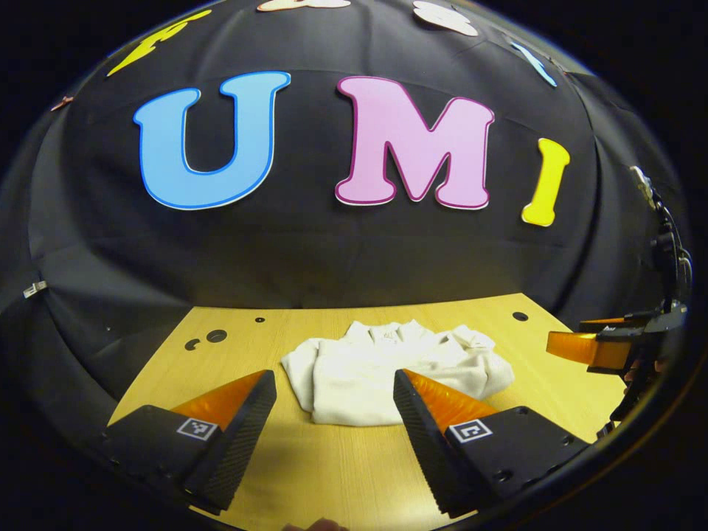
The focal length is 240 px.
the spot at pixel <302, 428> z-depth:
27.7cm
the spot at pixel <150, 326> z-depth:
51.3cm
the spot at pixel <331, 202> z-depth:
44.0cm
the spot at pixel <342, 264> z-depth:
53.6cm
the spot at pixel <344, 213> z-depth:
45.8cm
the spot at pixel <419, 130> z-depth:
36.6cm
